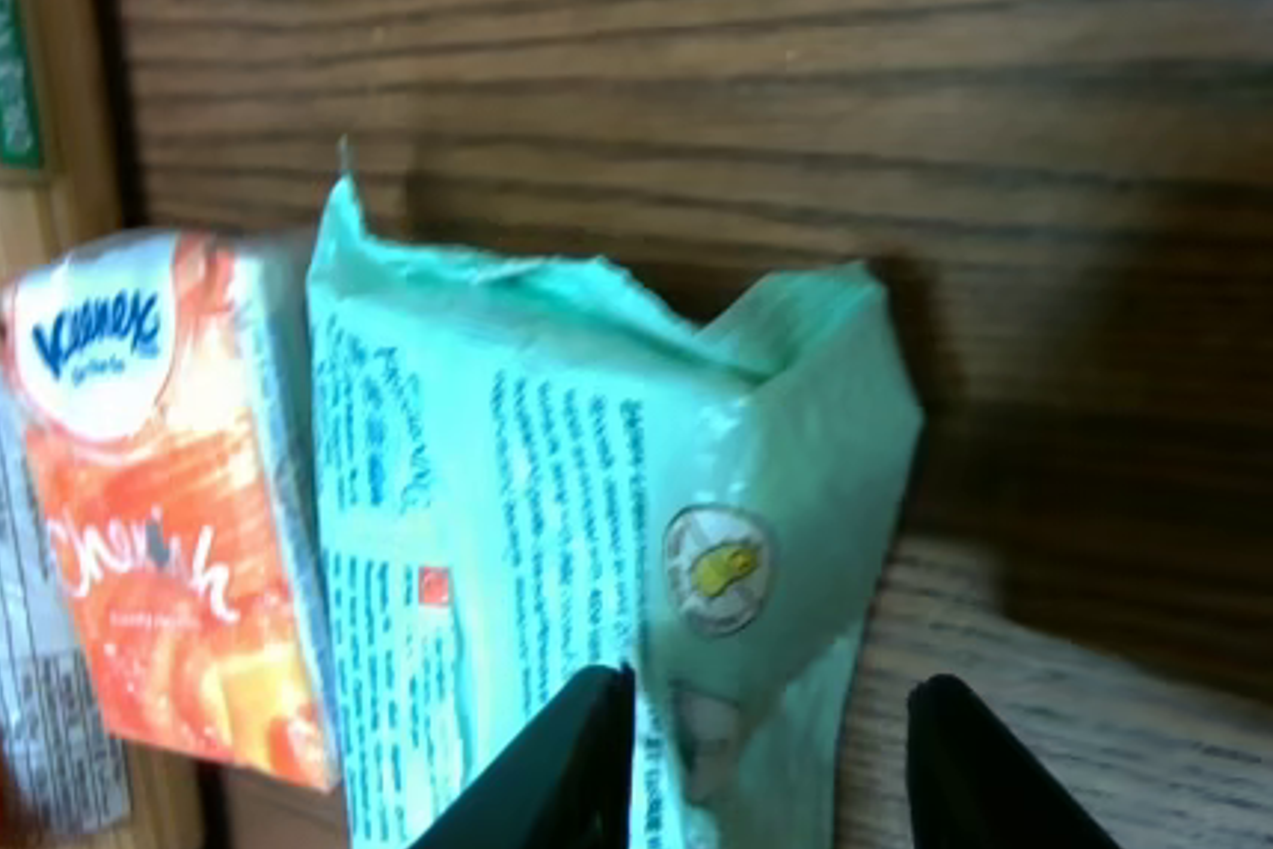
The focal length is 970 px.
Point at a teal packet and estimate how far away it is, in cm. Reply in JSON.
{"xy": [583, 523], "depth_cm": 9.9}
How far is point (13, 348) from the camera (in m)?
0.14
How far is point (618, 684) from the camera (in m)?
0.09
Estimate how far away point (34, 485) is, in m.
0.15
